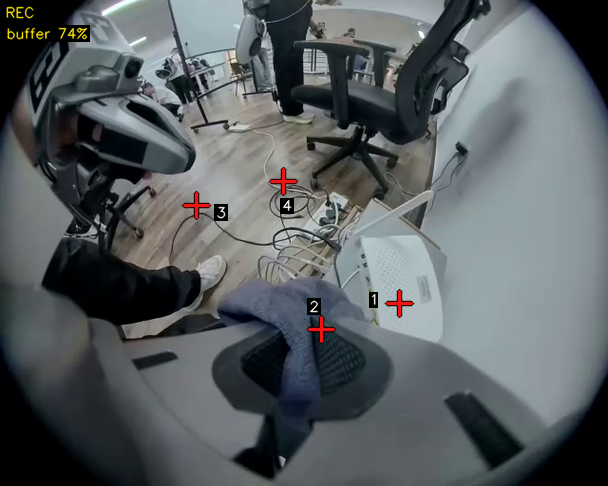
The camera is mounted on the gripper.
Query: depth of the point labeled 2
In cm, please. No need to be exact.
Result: 9 cm
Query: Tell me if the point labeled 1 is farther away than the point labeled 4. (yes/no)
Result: no
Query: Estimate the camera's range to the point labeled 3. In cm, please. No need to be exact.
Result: 77 cm
